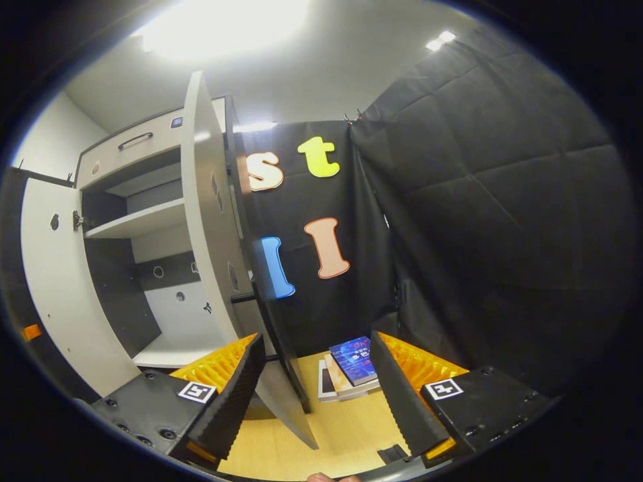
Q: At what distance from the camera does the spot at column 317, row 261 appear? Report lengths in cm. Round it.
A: 101
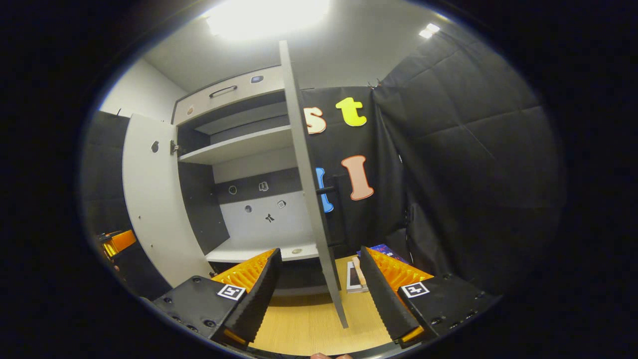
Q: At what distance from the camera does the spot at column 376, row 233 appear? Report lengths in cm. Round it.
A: 106
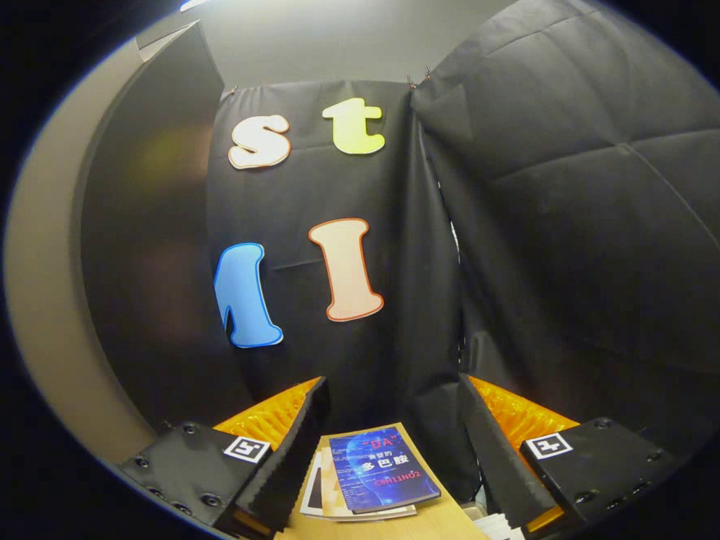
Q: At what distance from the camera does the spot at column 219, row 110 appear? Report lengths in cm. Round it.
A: 64
